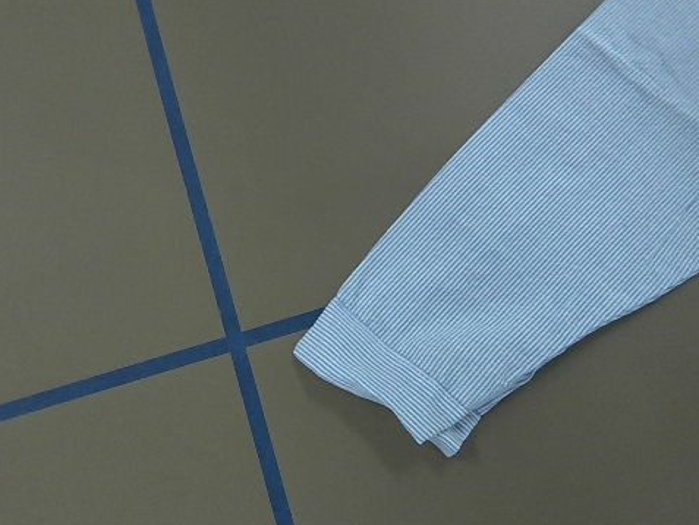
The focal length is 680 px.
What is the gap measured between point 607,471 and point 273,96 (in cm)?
31.7

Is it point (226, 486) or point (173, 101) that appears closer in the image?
point (226, 486)

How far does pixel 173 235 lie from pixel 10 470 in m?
0.171

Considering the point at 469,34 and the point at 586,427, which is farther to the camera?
the point at 469,34

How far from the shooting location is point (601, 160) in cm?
44.8

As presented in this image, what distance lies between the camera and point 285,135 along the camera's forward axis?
0.449m

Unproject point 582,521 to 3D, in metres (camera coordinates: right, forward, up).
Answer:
(0.139, 0.404, -0.155)

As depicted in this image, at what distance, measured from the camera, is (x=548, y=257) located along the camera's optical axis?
43.5cm

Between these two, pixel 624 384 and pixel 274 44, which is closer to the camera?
pixel 624 384

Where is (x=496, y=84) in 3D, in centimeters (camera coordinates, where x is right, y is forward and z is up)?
(9.8, 45.8, 11.9)

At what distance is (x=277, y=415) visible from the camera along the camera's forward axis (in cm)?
41.5

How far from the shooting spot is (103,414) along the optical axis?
414mm

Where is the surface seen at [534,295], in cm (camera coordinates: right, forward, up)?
(11.6, 43.0, -2.1)

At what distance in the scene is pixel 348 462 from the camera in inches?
16.14

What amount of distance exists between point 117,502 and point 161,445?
0.041m

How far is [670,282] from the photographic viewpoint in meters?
0.429

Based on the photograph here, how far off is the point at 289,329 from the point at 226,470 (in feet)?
0.304

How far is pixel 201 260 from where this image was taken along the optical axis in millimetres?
433

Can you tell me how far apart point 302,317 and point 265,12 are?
21.0cm

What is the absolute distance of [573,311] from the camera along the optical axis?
0.422 m

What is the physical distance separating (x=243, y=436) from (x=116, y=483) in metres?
0.080
